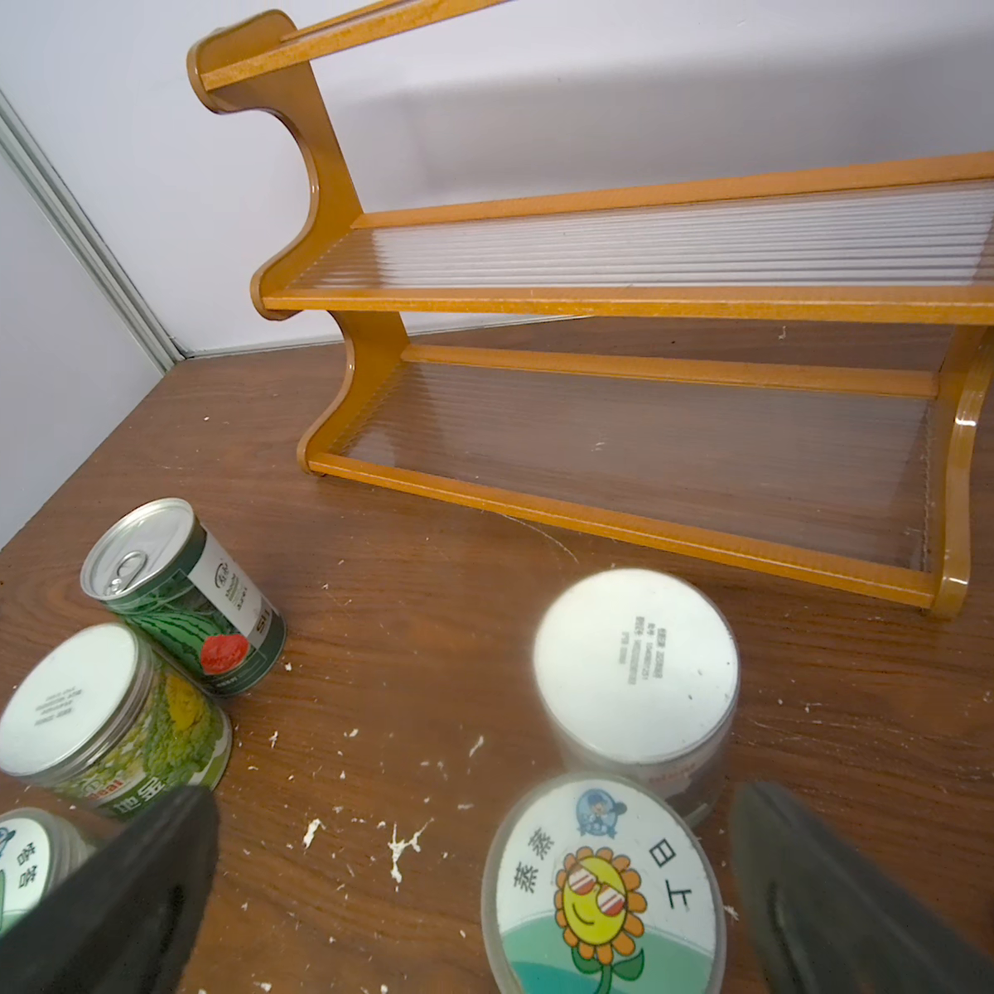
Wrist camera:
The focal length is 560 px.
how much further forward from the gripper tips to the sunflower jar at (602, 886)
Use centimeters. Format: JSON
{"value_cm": 5.9}
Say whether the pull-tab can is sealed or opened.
The pull-tab can is sealed.
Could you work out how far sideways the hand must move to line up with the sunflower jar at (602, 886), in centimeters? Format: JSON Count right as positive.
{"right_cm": 5.5}
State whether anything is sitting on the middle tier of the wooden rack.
No, the middle tier of the rack is empty.
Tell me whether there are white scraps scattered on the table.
Yes, there are.
